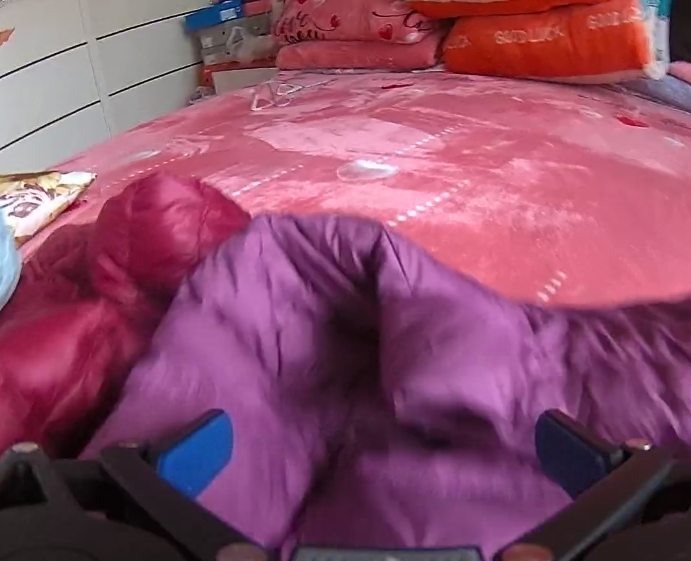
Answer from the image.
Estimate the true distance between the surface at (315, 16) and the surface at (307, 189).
1.038 m.
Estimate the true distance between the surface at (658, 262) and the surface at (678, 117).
0.697 m.
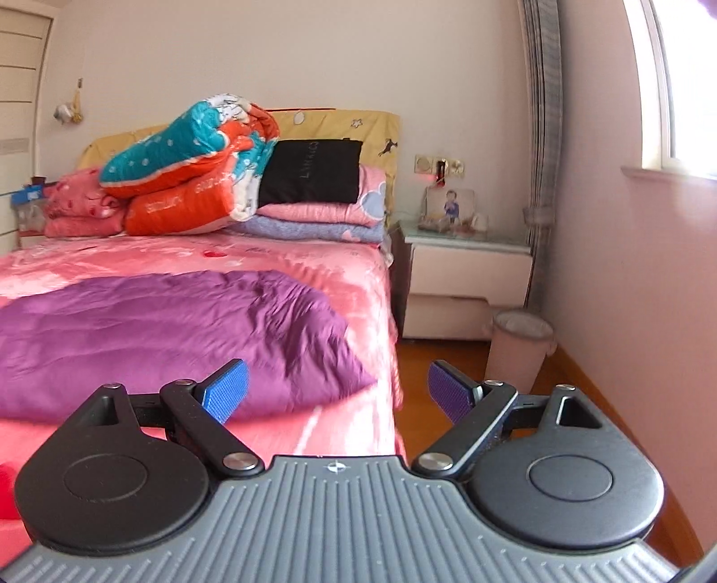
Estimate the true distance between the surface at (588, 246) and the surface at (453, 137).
0.790 m.
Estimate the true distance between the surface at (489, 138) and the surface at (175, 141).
1.351 m.
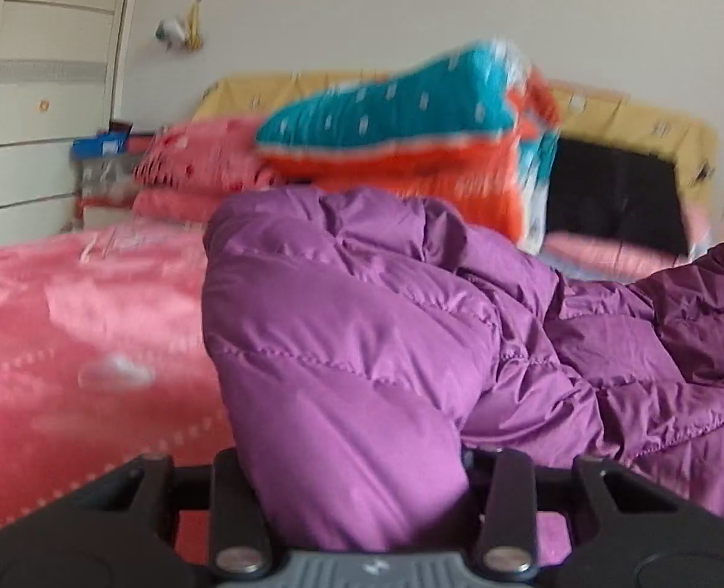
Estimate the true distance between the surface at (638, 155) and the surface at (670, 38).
0.546 m.
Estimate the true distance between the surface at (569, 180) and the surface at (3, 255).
1.320 m.
